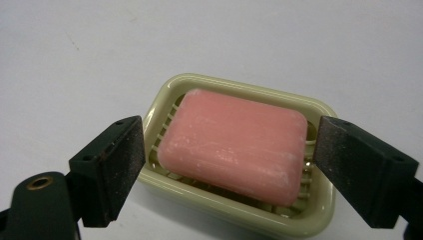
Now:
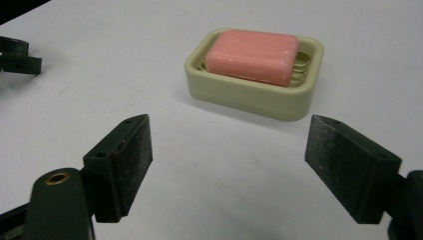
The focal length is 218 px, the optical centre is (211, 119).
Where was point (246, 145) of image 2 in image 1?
out of view
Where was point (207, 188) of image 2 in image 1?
out of view
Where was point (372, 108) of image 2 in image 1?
hidden
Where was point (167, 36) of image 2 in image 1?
[110, 61]
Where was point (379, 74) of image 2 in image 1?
[412, 146]
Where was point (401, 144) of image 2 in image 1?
out of view
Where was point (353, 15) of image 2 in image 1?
[367, 31]
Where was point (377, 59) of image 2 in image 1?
[406, 116]
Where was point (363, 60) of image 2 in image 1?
[387, 118]
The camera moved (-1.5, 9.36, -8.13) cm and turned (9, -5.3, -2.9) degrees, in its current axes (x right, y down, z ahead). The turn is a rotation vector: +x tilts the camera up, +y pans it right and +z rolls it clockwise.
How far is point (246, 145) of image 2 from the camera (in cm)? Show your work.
In image 1: out of view, so can't triangulate
Depth ~ 18.4 cm
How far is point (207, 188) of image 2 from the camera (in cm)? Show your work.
In image 1: out of view, so can't triangulate
Depth ~ 16.5 cm
